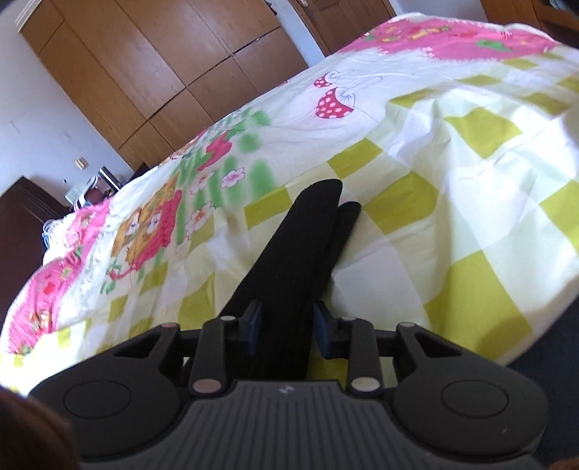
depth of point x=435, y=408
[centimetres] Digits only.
4.4
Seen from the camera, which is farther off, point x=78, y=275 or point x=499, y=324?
point x=78, y=275
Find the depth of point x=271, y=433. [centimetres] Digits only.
4.2
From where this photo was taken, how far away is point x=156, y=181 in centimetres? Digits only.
82.1
